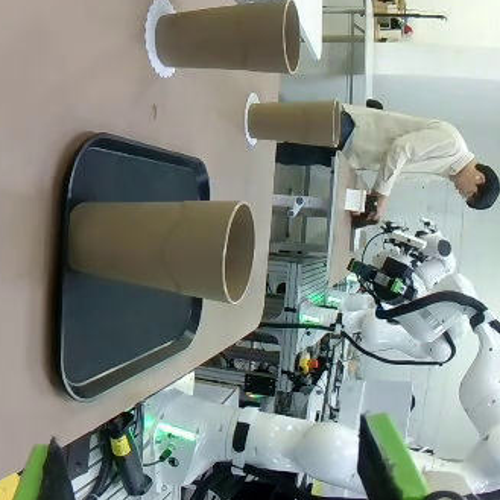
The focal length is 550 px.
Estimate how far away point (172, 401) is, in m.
1.05
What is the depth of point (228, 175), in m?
0.90
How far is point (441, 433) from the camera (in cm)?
412.5
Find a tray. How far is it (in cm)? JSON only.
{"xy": [117, 330], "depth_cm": 59.1}
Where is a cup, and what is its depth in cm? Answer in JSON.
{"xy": [192, 248], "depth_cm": 42.8}
